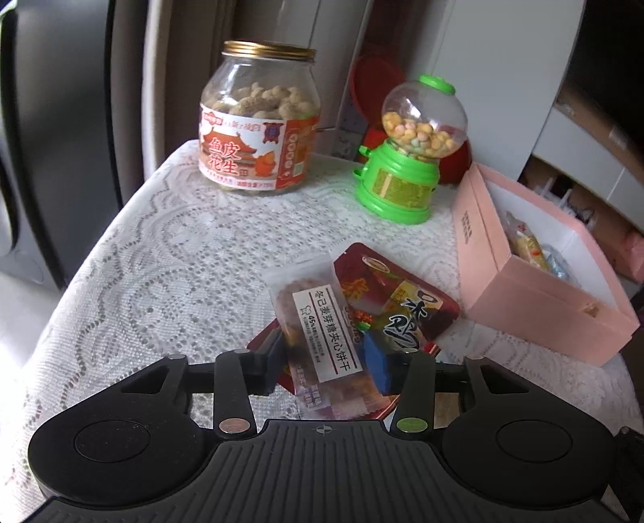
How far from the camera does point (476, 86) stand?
0.663 m

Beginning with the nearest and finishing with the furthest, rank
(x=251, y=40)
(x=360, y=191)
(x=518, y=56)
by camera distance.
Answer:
(x=360, y=191) < (x=251, y=40) < (x=518, y=56)

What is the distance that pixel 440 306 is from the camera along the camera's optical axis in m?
0.194

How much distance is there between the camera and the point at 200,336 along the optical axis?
156 mm

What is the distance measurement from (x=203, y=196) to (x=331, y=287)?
0.164 meters

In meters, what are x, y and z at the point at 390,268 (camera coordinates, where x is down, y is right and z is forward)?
(0.003, 0.048, 0.214)

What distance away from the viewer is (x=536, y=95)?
637mm

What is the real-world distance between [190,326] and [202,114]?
0.613 feet

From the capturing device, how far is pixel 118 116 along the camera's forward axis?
0.380 meters

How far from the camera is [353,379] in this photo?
0.136 meters

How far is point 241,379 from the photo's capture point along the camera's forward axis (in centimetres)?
8.1

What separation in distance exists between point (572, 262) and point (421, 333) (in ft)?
0.997

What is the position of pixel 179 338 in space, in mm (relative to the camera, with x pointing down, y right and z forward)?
(41, -81, 151)

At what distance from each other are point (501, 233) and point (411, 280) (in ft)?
0.253

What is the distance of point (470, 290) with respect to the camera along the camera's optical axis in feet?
0.706

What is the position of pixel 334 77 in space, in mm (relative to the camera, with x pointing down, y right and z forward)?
(-420, 23, 580)

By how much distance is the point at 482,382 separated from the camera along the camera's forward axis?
7.1 cm

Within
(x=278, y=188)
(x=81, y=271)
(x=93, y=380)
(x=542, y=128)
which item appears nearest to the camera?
(x=93, y=380)

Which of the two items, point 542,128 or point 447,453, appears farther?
point 542,128

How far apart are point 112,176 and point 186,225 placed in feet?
1.268

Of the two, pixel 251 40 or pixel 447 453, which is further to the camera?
pixel 251 40

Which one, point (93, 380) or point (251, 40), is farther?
point (251, 40)

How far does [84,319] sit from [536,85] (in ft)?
3.560
